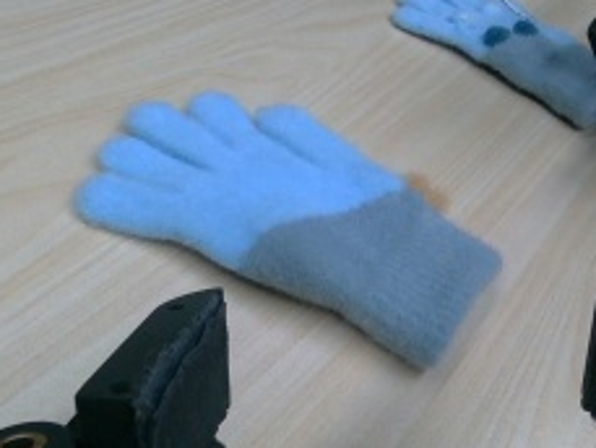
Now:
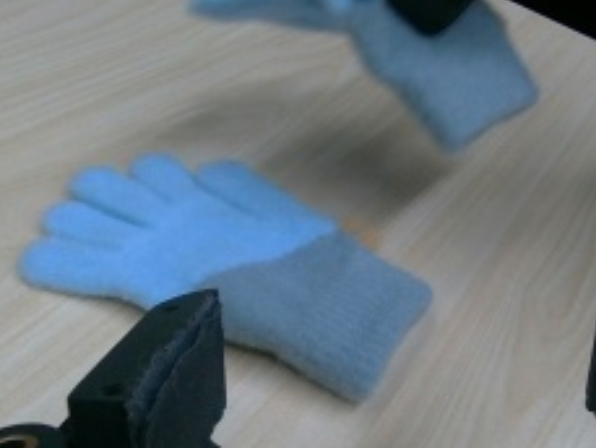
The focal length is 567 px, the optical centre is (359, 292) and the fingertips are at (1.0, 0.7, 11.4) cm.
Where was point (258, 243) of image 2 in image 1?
[324, 195]
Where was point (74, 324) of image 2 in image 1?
[131, 266]
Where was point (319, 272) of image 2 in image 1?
[387, 230]
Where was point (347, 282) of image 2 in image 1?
[416, 243]
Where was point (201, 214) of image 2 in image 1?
[264, 161]
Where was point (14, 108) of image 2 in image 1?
[66, 33]
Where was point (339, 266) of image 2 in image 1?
[408, 226]
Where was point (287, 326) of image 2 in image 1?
[356, 285]
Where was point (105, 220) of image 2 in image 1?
[164, 159]
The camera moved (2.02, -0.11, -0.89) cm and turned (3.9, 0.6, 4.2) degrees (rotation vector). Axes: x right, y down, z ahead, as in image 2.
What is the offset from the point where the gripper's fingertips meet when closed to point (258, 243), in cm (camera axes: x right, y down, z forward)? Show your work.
Match in image 1: (324, 195)
Lens distortion: small
With the camera's turn undone = (324, 195) rotated by (-3.9, -0.6, -4.2) degrees = (313, 237)
Shift in x = 313 - 258 = 55 px
Pixels from centre = 313 - 359 = -46 px
Depth = (focal length · move right - pixels from centre · move ahead) / shift = (567 · 2.02 - (-46) · (-0.89)) / 55 = (1145.34 - 40.94) / 55 = 1104.4 / 55 = 20.1 cm
Right of the camera = (x - centre x) · depth / focal length = (258 - 359) · 20.1 / 567 = -3.6 cm
Down from the camera = (y - centre y) · depth / focal length = (243 - 292) · 20.1 / 567 = -1.7 cm
From the fingertips = (right, down, depth) - fingertips = (-3.6, -1.7, 20.1) - (1.0, 0.7, 11.4) = (-4.6, -2.4, 8.7) cm
Would closing now pinch that exact spot? no
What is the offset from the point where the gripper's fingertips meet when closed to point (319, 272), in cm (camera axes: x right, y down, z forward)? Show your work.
Match in image 1: (387, 230)
Lens distortion: small
With the camera's turn undone = (387, 230) rotated by (-3.9, -0.6, -4.2) degrees = (378, 267)
Shift in x = 378 - 319 = 59 px
Pixels from centre = 378 - 359 = 19 px
Depth = (focal length · move right - pixels from centre · move ahead) / shift = (567 · 2.02 - 19 · (-0.89)) / 59 = (1145.34 - (-16.91)) / 59 = 1162.25 / 59 = 19.7 cm
Right of the camera = (x - centre x) · depth / focal length = (319 - 359) · 19.7 / 567 = -1.4 cm
Down from the camera = (y - centre y) · depth / focal length = (272 - 292) · 19.7 / 567 = -0.7 cm
From the fingertips = (right, down, depth) - fingertips = (-1.4, -0.7, 19.7) - (1.0, 0.7, 11.4) = (-2.4, -1.4, 8.3) cm
Would closing now pinch that exact spot? no
